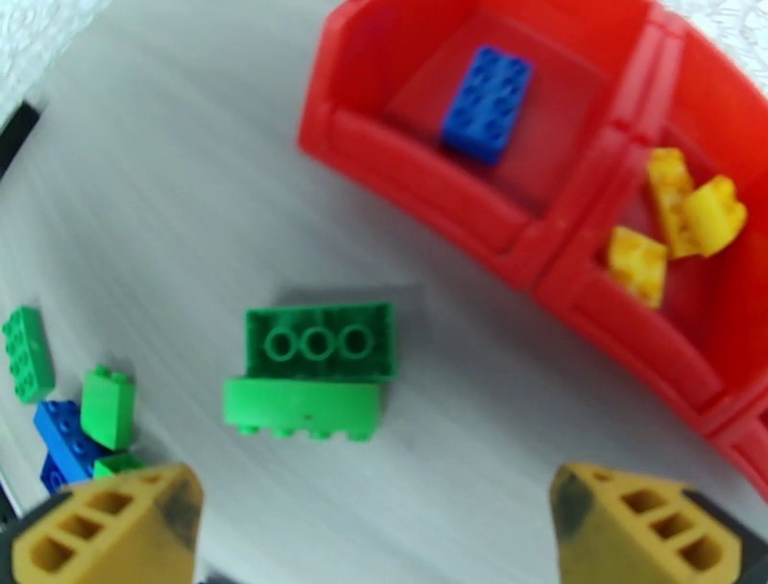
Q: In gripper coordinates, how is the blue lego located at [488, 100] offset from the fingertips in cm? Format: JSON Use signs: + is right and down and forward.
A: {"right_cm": 5.1, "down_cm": -8.9, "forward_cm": 14.4}
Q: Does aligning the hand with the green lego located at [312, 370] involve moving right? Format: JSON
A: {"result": false}
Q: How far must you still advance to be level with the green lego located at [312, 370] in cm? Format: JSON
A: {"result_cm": 7.6}
